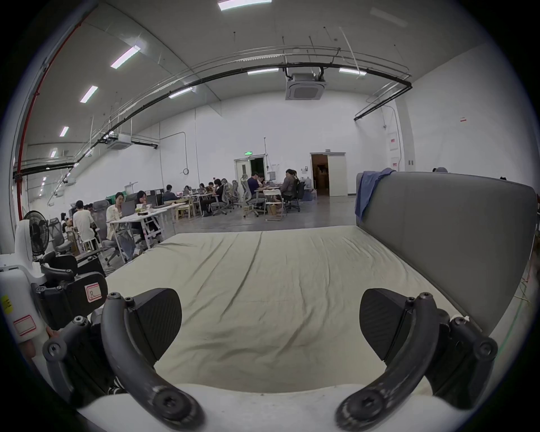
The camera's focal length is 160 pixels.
**Question:** Is the distance from the camera to the point at column 168, row 159 smaller than the distance from the camera to the point at column 348, row 92? (Y/N)
**Answer:** N

**Question:** Camera-to-point at column 327, row 123 range (feet)?
**Answer:** ~21.0 feet

**Question:** Tell me: the point at column 157, row 260 or the point at column 280, row 150, which is nearer the camera?
**Answer:** the point at column 157, row 260

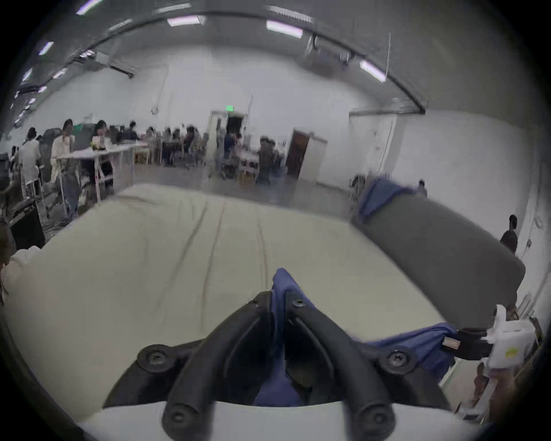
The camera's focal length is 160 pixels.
**Question:** Is the distance from the camera to the point at column 371, row 162 smaller than the distance from the camera to the point at column 178, row 316? (Y/N)
**Answer:** N

**Question:** Camera-to-point at column 316, row 175 range (feet)?
**Answer:** ~24.4 feet

**Question:** Tell me: the point at column 226, row 295 or the point at column 347, row 190, which is nearer the camera?
**Answer:** the point at column 226, row 295

